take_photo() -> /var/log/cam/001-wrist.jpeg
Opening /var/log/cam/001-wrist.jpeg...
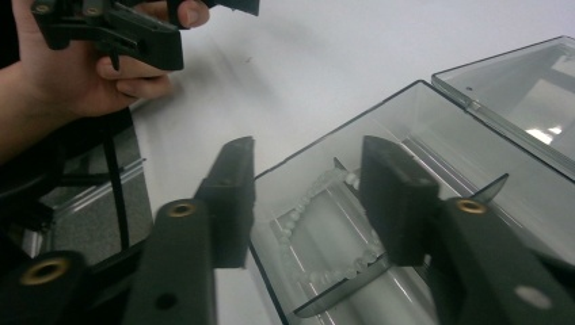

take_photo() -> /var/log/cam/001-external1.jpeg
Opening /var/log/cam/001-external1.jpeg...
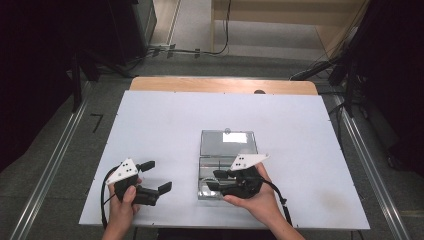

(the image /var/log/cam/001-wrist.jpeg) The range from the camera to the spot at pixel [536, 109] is 18.0 cm.
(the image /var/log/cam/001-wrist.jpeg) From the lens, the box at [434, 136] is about 17.8 cm away.
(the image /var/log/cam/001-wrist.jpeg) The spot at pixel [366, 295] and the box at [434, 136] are 10.2 cm apart.
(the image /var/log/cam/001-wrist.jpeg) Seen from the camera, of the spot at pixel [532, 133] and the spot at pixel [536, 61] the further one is the spot at pixel [536, 61].
